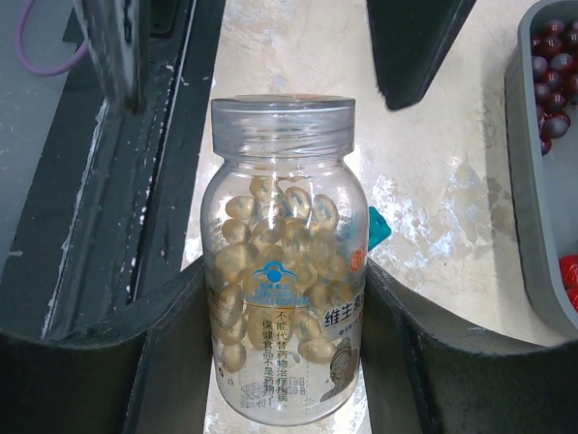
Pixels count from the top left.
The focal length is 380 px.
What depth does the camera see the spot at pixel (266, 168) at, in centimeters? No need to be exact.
9 centimeters
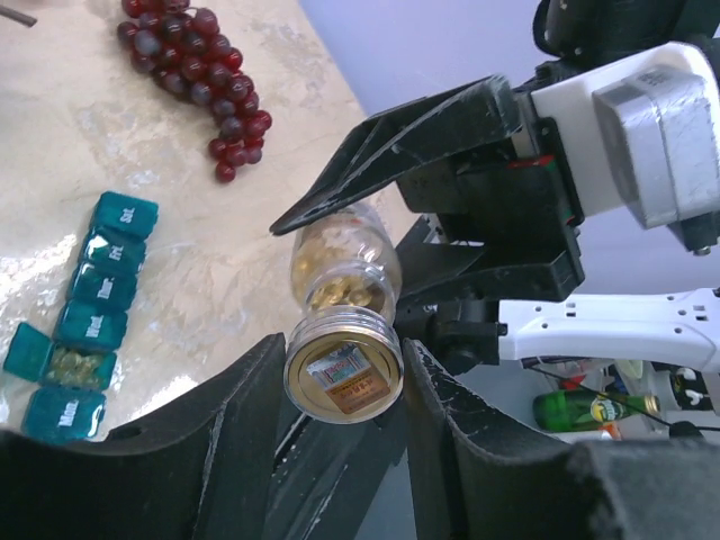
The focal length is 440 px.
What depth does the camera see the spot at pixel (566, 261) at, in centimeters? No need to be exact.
19 centimeters
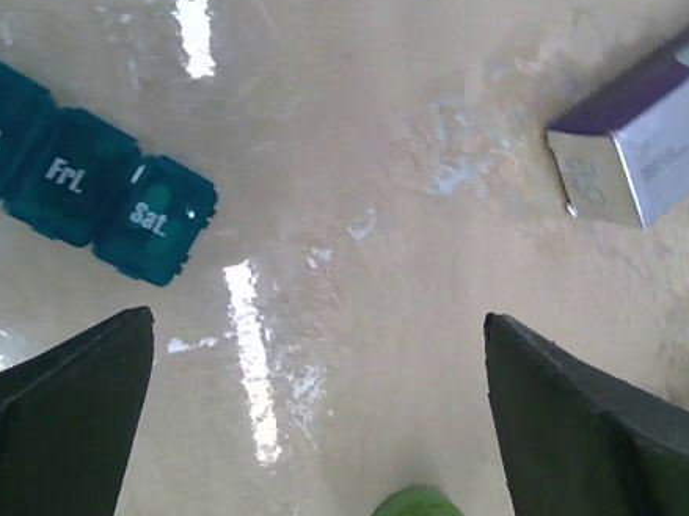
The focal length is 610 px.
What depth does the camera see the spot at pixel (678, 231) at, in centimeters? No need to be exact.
32 centimeters
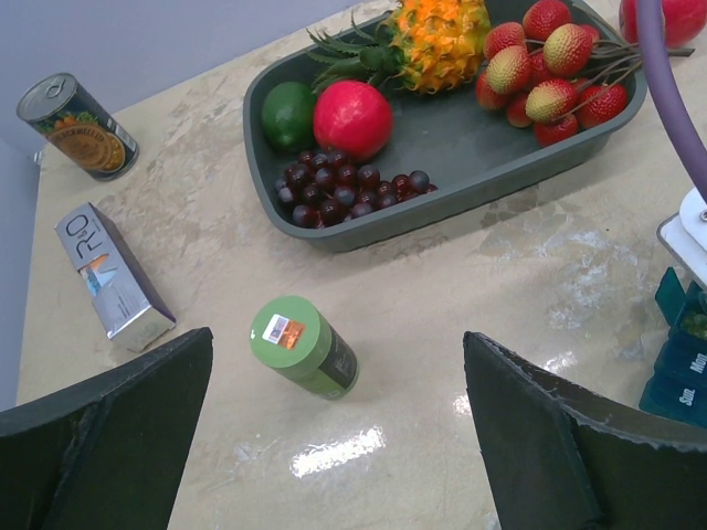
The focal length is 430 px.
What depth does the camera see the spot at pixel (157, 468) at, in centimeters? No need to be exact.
11 centimeters
